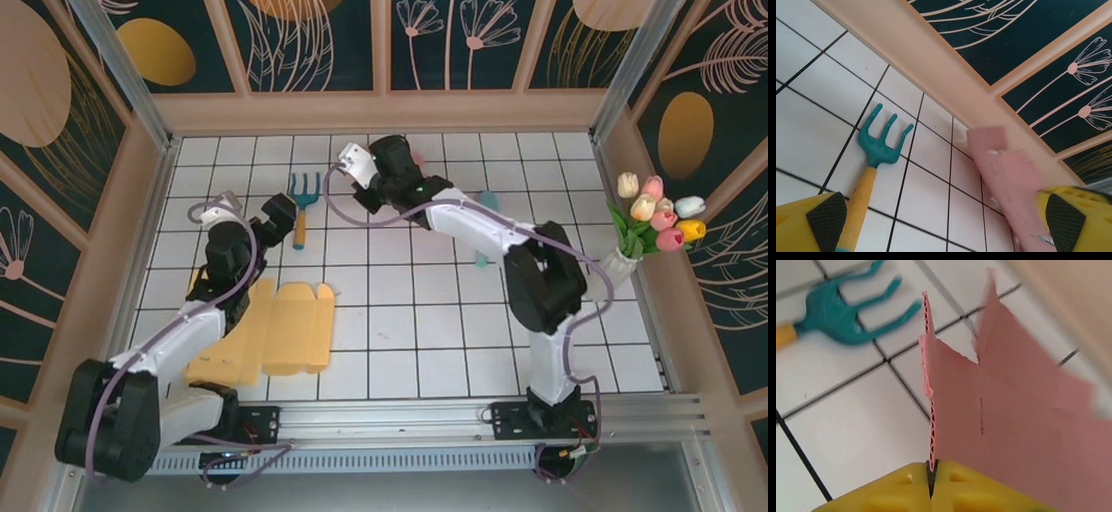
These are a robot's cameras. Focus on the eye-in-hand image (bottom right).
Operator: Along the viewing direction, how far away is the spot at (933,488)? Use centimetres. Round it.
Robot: Somewhere near 8 cm.
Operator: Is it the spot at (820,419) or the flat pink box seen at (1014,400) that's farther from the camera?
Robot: The flat pink box seen at (1014,400) is farther.
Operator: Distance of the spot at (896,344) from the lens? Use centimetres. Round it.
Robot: Its depth is about 29 cm.
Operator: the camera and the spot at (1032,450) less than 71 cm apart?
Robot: yes
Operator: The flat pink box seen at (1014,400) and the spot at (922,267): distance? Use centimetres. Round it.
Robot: Straight line: 17 cm.
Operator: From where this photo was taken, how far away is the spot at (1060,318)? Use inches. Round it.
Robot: The spot at (1060,318) sits about 15 in away.
